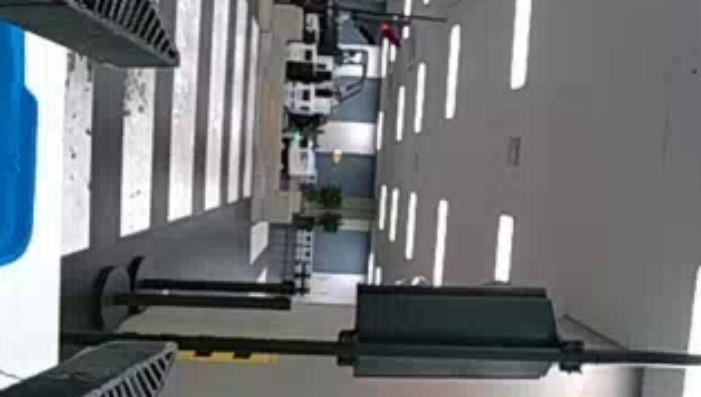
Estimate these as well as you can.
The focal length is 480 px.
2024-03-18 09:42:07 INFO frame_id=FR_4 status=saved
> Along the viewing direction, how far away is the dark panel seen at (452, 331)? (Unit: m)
1.65 metres
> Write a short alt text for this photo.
A sideways view of a large indoor room with a striped floor, ceiling lights and a dark panel on a pole, seen between two black gripper fingers.
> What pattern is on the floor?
Wide white and dark grey stripes
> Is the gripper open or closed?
The gripper is open, with its two fingers wide apart.
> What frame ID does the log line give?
The log line gives the frame ID as FR_4.
